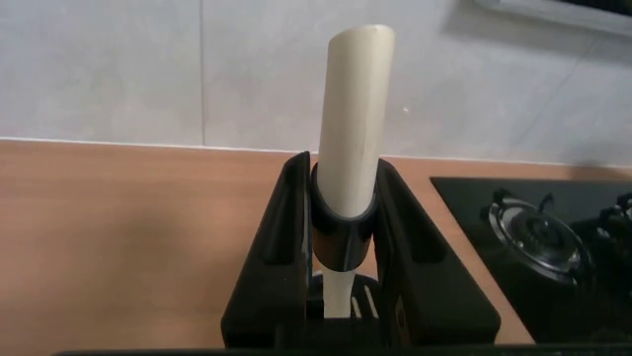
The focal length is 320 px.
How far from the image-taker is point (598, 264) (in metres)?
0.59

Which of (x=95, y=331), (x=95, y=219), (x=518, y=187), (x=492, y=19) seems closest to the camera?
(x=95, y=331)

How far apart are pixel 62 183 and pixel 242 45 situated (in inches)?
13.94

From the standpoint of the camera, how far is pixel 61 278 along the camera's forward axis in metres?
0.39

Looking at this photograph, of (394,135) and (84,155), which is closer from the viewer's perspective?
(84,155)

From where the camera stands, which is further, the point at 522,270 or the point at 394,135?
the point at 394,135

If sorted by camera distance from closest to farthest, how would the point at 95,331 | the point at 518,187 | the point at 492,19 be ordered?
the point at 95,331
the point at 492,19
the point at 518,187

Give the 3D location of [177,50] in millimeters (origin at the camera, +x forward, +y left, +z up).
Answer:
(513, 219, 206)

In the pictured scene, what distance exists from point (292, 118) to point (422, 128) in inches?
12.03

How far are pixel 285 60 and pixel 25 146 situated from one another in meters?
0.46

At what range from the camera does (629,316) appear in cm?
51.1

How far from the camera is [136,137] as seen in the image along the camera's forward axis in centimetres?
60.8

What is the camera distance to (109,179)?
0.52m

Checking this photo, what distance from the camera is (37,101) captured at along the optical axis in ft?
1.71

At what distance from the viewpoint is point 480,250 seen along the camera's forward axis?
0.55 meters

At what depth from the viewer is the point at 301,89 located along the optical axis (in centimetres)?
60.7

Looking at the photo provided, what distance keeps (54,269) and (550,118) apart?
1013 millimetres

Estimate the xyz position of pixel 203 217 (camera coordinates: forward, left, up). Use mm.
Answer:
(511, 176, -59)

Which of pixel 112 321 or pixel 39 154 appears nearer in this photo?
pixel 112 321

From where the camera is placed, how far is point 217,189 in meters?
0.56

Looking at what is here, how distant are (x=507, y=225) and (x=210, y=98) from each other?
60.6 centimetres

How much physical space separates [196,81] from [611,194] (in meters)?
1.01

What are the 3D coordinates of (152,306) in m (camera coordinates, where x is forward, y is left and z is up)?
(0.393, 0.199, -0.155)
